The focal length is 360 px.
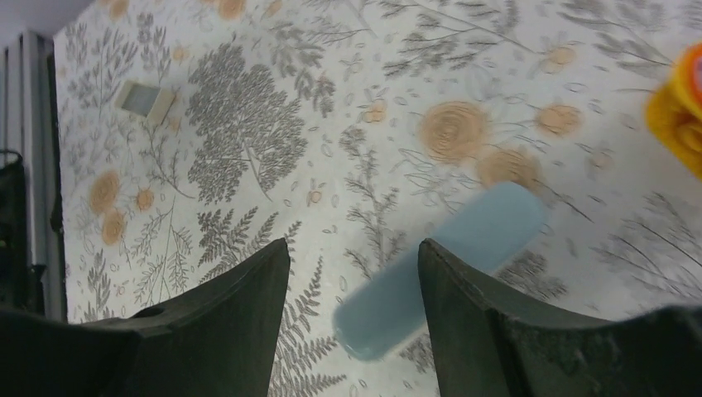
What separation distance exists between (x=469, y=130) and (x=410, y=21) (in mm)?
93

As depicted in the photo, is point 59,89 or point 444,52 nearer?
point 444,52

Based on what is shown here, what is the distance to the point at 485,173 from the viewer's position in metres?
0.20

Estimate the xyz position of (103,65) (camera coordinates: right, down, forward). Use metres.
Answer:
(-0.264, -0.144, 0.373)

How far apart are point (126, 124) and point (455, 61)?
11.73 inches

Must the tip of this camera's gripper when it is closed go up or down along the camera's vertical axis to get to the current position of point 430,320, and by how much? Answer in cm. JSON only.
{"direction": "down", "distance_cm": 2.3}

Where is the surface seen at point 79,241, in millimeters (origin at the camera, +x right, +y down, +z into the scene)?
(-244, 34, 314)

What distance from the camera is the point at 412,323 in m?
0.14

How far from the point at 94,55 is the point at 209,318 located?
44.3 cm

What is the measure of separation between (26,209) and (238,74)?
0.27m

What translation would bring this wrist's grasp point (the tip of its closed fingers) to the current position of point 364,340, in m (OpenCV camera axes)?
(0.005, 0.037, -0.007)

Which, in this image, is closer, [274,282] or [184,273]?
[274,282]

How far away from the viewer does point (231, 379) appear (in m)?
0.08

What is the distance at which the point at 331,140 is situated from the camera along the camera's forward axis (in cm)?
24.0

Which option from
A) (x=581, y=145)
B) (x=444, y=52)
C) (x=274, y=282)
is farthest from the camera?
(x=444, y=52)

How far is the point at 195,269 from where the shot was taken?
256mm

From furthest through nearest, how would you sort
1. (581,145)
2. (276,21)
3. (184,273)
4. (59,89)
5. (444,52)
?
(59,89) → (276,21) → (184,273) → (444,52) → (581,145)

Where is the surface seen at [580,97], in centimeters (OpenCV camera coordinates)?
(12.0, -5.6, 18.8)

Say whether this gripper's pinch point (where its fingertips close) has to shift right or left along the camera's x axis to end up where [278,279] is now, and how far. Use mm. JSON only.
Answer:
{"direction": "left", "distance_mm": 26}

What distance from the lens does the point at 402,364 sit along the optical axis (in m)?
0.19

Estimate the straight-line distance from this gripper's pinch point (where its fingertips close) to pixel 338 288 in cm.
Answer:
7.0

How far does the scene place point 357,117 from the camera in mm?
237

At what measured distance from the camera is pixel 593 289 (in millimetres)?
164

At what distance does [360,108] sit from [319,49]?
66 millimetres

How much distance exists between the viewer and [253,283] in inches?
3.91

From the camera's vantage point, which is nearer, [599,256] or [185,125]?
[599,256]

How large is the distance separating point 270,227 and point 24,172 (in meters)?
0.32
